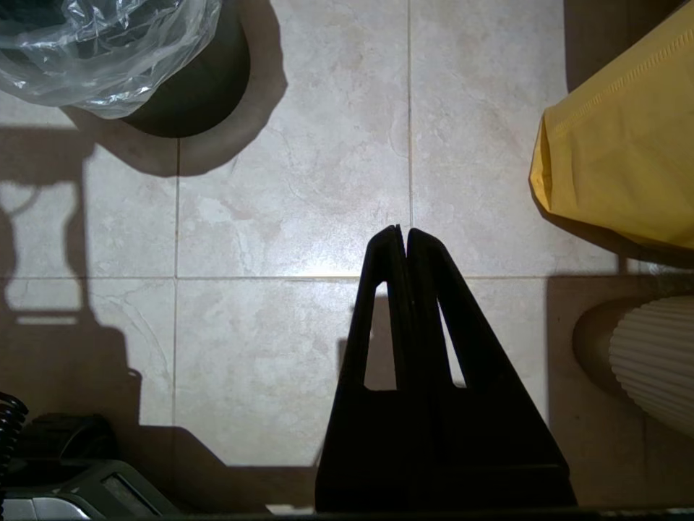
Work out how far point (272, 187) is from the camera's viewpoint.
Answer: Maybe 618 millimetres.
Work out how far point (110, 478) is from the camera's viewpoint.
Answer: Maybe 396 millimetres.
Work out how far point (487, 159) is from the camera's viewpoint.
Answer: Maybe 610 millimetres.
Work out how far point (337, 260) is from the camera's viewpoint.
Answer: Maybe 611 millimetres.
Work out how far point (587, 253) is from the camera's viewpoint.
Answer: Maybe 607 millimetres.
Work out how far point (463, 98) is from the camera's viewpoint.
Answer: Maybe 613 millimetres.
